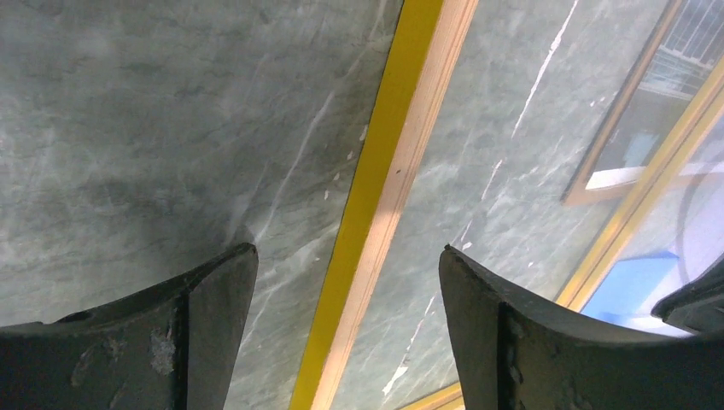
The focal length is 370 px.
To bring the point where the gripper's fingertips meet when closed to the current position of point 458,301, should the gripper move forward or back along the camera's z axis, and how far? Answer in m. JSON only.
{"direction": "back", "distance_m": 0.030}

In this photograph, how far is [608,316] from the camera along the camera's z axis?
0.586 metres

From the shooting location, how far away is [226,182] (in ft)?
0.432

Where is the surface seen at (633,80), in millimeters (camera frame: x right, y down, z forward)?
(182, -85, 243)

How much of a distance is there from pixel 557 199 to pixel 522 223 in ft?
0.124

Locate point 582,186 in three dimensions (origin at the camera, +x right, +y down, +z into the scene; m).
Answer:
(0.176, -0.016, 0.291)

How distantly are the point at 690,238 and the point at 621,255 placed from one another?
276mm

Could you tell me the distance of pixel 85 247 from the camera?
118 millimetres

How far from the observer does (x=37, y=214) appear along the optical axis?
0.347 ft

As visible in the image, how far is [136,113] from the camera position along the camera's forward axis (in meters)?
0.106

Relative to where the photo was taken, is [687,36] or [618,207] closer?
[687,36]

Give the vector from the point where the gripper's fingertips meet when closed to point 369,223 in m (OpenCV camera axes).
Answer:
(0.010, -0.010, 0.014)

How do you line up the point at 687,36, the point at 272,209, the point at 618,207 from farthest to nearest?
the point at 618,207
the point at 687,36
the point at 272,209

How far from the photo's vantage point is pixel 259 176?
13.7 centimetres

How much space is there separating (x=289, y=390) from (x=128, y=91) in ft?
0.627

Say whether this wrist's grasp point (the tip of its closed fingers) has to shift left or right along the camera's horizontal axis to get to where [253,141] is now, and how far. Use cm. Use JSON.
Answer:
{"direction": "left", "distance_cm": 3.1}

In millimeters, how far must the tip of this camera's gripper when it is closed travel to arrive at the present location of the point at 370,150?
43

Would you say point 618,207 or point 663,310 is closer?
point 663,310

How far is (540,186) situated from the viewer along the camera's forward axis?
258 mm

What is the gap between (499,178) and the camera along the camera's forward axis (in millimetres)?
224

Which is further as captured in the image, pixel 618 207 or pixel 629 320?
pixel 629 320

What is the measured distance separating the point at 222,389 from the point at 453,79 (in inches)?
5.90

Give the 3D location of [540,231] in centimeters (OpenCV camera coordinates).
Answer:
(14.6, 1.9, 29.8)

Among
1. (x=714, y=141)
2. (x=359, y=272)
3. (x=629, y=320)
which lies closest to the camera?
(x=359, y=272)

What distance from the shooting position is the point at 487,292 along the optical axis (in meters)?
0.093

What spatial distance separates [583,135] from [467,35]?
0.487ft

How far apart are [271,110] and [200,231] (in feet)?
0.171
